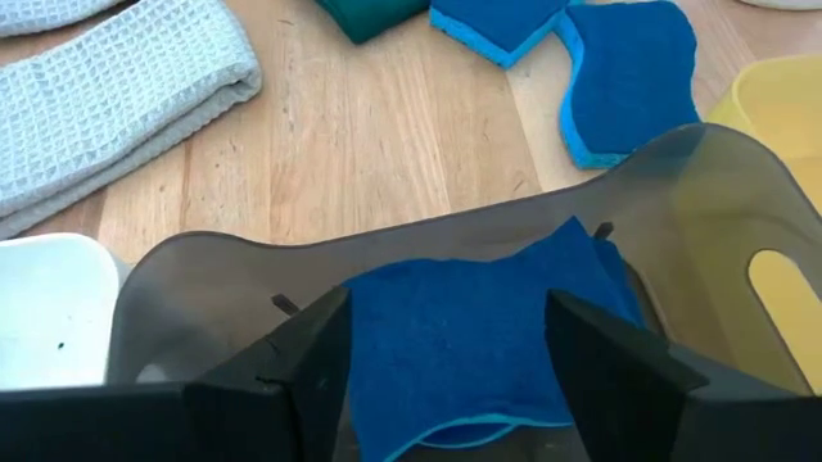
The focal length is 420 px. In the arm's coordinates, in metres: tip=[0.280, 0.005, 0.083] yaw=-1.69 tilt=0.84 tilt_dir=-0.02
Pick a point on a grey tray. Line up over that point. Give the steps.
Grey tray: pixel (719, 193)
Where the gripper would land: (454, 341)
Offset right in the picture ≈ 0.091 m
Offset up in the picture ≈ 0.042 m
Picture right, in the arm's axes = (cos(yaw), sin(yaw)) = (cos(-1.69), sin(-1.69)) = (-0.119, -0.993)
Picture up, in the arm's axes = (-sin(yaw), cos(yaw)) = (0.993, -0.119)
Move = offset right * picture right + offset up * picture up = 0.091 * (-0.119, -0.993) + 0.042 * (0.993, -0.119) = (0.031, -0.095) m
New position = tip + move = (0.280, 0.005) + (0.031, -0.095) = (0.311, -0.090) m
Length of the move = sqrt(0.031^2 + (-0.095)^2) = 0.100 m
Lined up already (within 0.02 m)? 0.100 >= 0.02, so no
